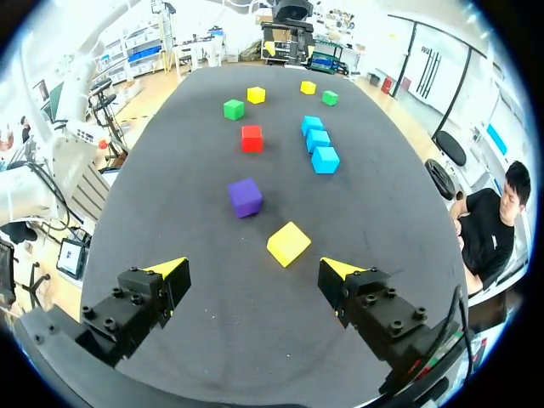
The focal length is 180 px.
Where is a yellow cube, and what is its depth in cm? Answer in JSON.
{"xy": [290, 241], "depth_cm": 16.5}
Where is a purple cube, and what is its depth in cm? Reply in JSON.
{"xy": [246, 197], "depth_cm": 19.1}
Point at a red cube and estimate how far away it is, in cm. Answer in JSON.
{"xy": [252, 133], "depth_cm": 25.6}
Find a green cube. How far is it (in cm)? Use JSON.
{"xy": [233, 108], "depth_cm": 30.6}
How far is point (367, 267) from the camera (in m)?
0.179
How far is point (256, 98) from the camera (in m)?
0.363
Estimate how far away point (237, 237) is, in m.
0.197
